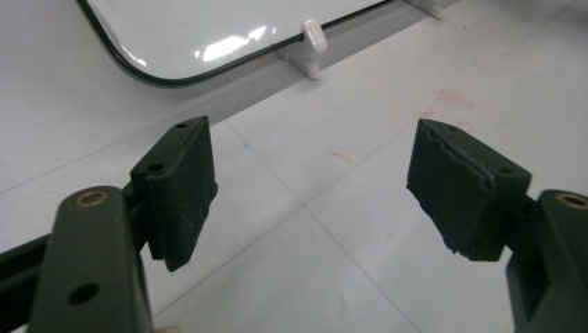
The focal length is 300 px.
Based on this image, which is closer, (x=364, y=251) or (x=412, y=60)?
(x=364, y=251)

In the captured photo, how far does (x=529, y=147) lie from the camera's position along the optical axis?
0.213 metres

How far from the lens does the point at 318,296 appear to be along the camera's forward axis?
0.449 ft

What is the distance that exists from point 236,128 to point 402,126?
0.112m

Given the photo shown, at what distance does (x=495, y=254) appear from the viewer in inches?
3.28

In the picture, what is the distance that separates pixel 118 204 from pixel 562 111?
1.038 ft

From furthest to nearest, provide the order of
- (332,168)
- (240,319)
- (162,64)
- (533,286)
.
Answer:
(332,168) → (162,64) → (240,319) → (533,286)

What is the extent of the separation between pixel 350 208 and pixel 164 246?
0.108 m

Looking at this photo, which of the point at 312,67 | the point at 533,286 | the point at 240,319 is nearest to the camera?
the point at 533,286

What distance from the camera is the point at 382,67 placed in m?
0.241

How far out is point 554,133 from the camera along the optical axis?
226mm

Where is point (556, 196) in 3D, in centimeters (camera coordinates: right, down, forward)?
(6.4, 0.7, 7.3)

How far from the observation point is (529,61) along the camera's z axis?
27.8 centimetres

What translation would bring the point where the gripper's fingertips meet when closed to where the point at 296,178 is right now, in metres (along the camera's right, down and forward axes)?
(-0.004, 0.011, 0.063)

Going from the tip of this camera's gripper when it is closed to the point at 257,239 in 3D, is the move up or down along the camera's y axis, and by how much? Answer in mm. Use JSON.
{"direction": "down", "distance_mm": 40}

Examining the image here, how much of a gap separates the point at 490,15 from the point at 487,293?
0.300 m

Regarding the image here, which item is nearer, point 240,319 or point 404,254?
point 240,319

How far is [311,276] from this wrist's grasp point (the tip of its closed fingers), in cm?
6.6

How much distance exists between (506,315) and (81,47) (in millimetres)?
301

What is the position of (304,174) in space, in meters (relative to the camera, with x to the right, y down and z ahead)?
(0.006, 0.004, 0.174)

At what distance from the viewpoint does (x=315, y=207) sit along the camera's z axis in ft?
0.533

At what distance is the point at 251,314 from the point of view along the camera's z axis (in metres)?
0.129

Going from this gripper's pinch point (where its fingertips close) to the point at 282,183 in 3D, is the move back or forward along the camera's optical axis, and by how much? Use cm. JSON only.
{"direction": "forward", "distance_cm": 6.0}

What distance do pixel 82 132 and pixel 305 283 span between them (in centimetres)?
14.8

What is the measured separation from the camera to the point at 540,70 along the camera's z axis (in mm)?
273

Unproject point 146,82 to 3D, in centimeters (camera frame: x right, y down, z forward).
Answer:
(-7.4, -4.2, 15.0)

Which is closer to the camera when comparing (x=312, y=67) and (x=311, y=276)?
(x=311, y=276)
